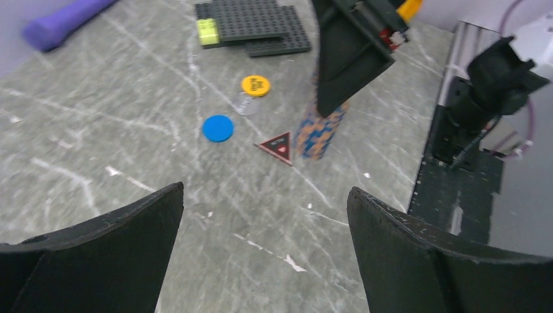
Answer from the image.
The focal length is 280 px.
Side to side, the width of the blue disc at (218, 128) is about 5.0 cm.
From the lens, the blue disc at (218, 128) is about 45.9 cm away.
